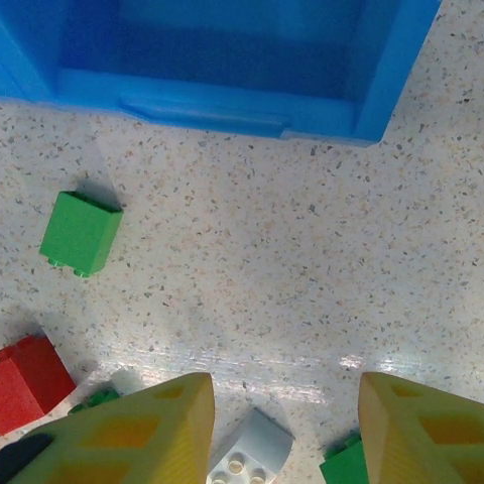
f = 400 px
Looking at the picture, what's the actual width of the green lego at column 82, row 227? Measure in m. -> 0.034
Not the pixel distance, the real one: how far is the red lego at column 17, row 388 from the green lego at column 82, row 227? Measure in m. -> 0.096
